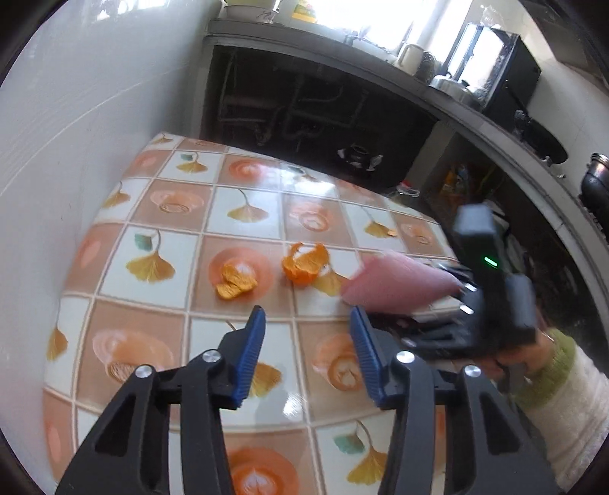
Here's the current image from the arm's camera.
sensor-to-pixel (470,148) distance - 76.4 cm.
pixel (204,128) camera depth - 90.1 cm.
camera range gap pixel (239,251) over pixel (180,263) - 3.7 cm.
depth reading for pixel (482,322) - 14.1 cm.
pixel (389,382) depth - 6.9 cm.
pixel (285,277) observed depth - 24.6 cm.
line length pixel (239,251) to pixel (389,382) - 21.3 cm.
